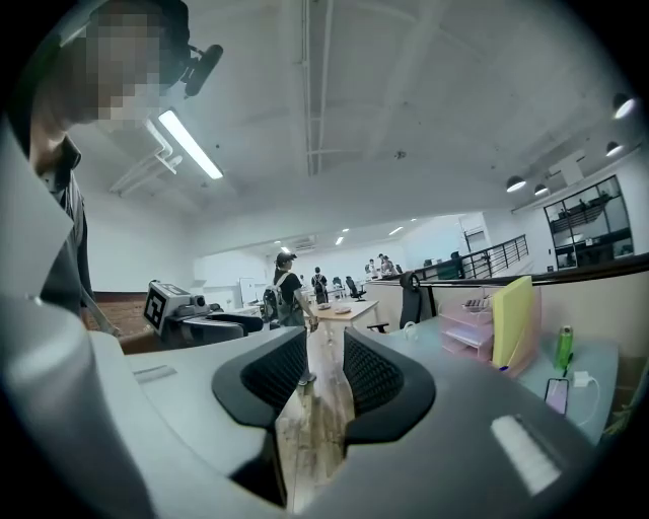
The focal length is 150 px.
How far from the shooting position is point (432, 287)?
1137mm

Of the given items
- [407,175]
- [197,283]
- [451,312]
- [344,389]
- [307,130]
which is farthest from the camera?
[407,175]

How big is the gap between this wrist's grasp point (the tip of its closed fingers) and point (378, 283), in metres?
2.33

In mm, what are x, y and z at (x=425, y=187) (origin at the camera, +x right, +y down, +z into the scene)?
(2304, -1551, 3024)

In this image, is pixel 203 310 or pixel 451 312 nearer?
pixel 203 310

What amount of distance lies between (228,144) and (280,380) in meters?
2.82

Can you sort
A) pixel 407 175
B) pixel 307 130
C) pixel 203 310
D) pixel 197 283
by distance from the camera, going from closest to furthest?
1. pixel 203 310
2. pixel 307 130
3. pixel 197 283
4. pixel 407 175

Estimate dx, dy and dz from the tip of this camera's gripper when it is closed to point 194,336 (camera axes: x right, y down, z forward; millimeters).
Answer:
(-187, 68, 61)

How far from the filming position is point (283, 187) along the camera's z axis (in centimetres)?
294.9

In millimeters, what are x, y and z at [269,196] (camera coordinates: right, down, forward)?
(-1161, -1183, 2922)

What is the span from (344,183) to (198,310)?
3229 millimetres

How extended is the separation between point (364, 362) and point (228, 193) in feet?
12.15

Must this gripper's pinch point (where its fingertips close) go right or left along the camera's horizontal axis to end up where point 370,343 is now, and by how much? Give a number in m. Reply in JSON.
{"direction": "right", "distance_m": 0.034}

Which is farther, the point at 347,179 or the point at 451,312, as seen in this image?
the point at 347,179

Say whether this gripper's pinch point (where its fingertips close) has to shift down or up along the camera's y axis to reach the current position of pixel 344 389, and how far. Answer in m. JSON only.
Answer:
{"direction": "down", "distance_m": 1.445}

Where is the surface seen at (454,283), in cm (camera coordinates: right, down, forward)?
(96.5, 22.1, 94.0)

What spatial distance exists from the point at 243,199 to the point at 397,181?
10.872ft

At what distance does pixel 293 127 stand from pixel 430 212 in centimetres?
320.2

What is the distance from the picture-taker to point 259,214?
9.445 ft

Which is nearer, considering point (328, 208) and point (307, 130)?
point (307, 130)

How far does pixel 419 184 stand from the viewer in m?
3.02

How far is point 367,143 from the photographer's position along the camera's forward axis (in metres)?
2.47

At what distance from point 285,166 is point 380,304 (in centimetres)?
297.3

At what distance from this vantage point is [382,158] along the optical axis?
2933 millimetres

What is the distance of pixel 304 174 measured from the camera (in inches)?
116.41

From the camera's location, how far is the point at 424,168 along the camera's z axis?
119.94 inches

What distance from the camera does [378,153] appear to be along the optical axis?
277.1cm
